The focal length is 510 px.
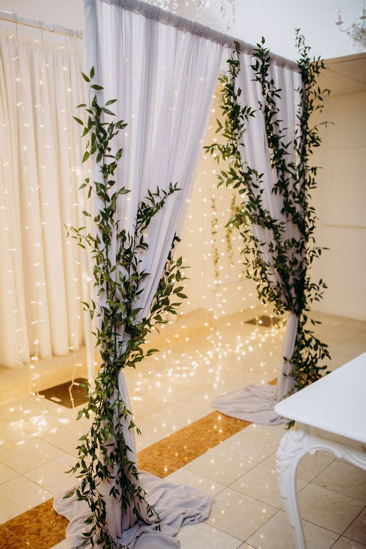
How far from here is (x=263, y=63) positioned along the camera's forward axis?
3.06 metres

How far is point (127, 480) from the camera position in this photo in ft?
7.63

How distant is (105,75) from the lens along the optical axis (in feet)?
7.00

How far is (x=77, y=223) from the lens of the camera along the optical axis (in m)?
4.24

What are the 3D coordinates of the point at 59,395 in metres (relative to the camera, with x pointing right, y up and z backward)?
(-0.95, -0.93, -3.93)

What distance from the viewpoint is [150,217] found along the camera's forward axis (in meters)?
2.31

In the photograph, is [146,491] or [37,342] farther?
[37,342]

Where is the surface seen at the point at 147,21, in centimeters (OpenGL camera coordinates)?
(-16, 113, -228)

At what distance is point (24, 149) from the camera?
3871 millimetres

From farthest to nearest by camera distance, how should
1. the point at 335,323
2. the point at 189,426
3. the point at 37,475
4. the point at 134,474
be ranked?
1. the point at 335,323
2. the point at 189,426
3. the point at 37,475
4. the point at 134,474

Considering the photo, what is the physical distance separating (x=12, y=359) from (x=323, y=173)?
4003mm

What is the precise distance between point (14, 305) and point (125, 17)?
2.44 metres

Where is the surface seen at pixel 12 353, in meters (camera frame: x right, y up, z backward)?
(-1.33, -0.62, -3.98)

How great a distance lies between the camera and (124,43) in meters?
2.21

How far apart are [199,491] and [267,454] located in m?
0.58

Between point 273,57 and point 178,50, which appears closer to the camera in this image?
point 178,50

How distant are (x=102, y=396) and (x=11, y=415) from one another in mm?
1696

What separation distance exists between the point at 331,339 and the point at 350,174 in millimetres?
1900

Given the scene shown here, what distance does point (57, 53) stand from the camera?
3908mm

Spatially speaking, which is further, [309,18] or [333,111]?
[333,111]

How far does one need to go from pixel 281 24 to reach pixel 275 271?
207 centimetres

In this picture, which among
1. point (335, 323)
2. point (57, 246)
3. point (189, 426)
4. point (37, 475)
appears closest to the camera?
point (37, 475)

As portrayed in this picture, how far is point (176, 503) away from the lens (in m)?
2.55
